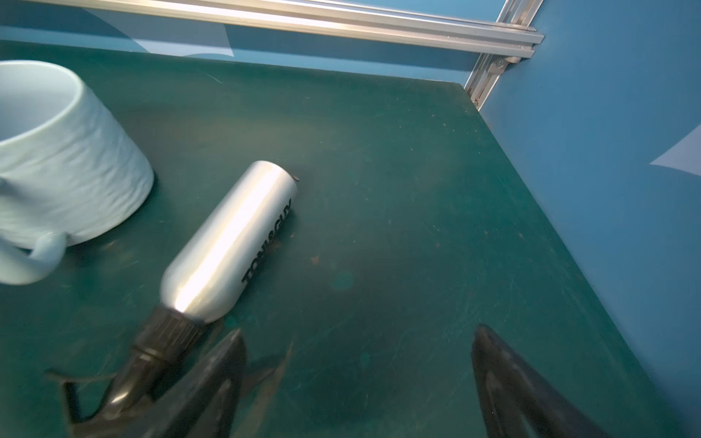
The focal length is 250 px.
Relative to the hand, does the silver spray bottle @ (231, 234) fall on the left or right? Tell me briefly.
Left!
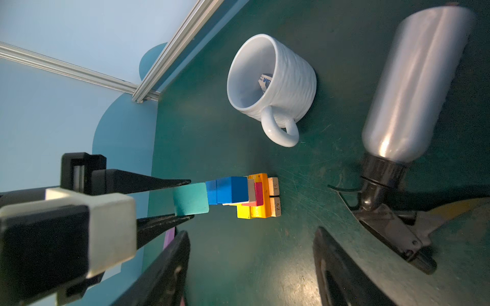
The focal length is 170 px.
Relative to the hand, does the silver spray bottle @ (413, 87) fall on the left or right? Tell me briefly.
Right!
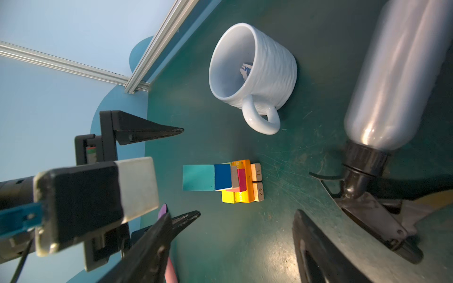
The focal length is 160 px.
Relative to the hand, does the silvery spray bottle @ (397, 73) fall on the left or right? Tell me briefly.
Right!
